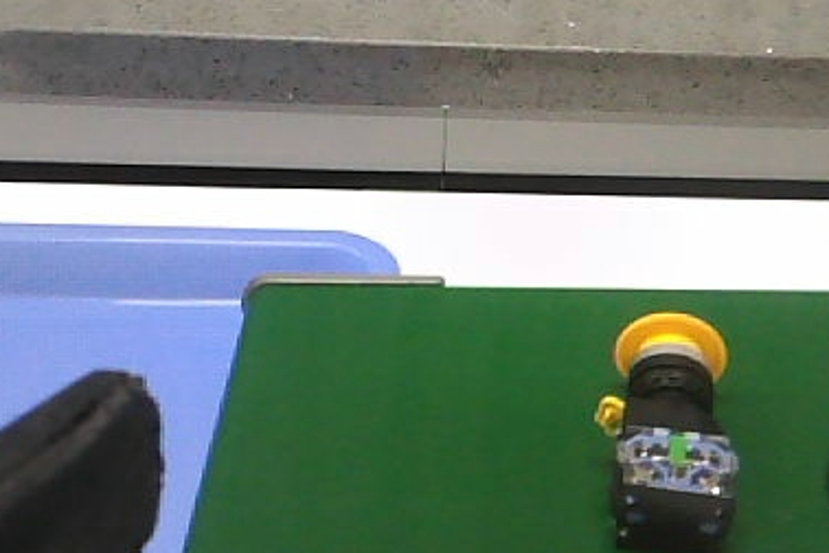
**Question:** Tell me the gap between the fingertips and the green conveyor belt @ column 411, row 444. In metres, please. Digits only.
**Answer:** 0.254

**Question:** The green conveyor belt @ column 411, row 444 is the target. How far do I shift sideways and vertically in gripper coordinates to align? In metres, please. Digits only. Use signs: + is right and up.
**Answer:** (-0.031, -0.132)

